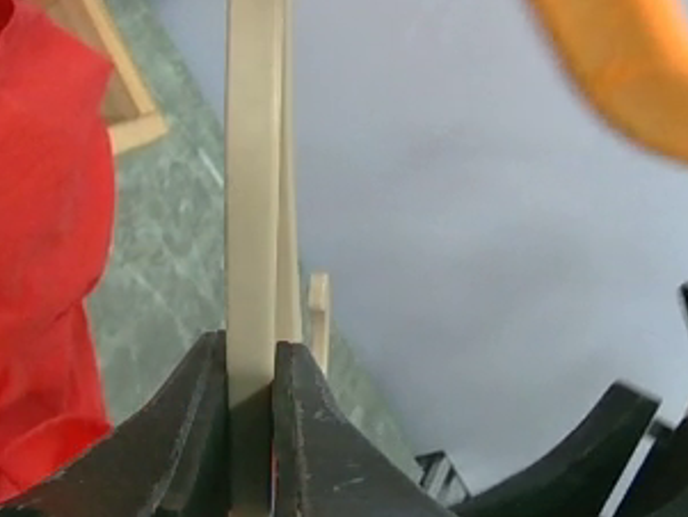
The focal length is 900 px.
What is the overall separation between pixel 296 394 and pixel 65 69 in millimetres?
329

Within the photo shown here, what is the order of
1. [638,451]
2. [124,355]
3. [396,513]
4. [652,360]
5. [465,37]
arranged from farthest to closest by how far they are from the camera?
[652,360], [465,37], [124,355], [638,451], [396,513]

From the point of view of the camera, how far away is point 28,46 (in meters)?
0.37

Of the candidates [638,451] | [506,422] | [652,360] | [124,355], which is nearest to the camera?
[638,451]

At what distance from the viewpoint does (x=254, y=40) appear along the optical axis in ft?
0.36

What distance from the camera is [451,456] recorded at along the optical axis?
75.4 cm

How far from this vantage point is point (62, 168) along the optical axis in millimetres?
379

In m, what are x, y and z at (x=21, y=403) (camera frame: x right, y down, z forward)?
(-0.136, 0.061, 0.371)

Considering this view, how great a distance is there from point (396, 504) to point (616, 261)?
58.1 cm

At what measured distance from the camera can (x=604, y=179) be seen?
1.998 ft

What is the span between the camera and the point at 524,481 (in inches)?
13.01

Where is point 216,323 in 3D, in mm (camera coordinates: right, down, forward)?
(-83, 42, 573)

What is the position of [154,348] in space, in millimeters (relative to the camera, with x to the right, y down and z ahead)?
(-111, 53, 519)

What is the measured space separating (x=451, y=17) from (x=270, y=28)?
1.673ft

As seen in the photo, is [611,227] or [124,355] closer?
[124,355]

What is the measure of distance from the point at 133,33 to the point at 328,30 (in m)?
0.14

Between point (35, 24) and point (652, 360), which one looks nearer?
point (35, 24)

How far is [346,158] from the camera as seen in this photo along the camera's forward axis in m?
0.67

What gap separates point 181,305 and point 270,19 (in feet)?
1.49

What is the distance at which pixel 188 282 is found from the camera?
1.855ft

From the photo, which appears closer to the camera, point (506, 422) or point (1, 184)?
point (1, 184)

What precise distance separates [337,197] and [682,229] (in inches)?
9.60

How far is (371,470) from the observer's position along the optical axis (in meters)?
0.09
